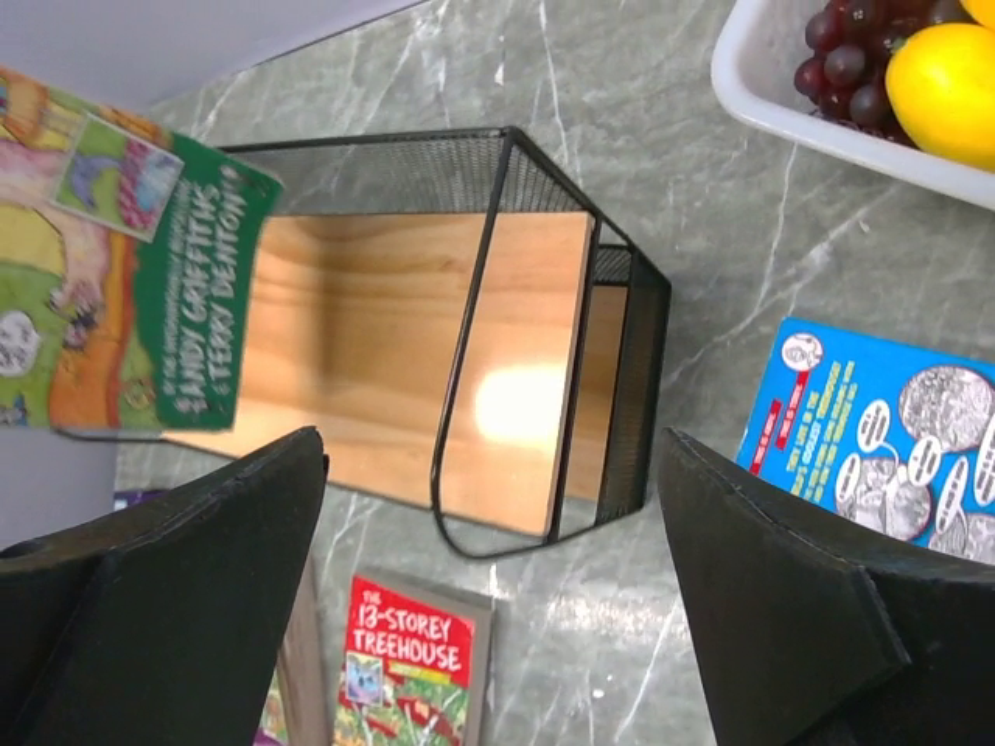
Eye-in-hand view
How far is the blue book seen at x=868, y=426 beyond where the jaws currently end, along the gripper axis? Approximately 0.117 metres.
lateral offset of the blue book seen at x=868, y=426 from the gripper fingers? Right 0.210 metres.
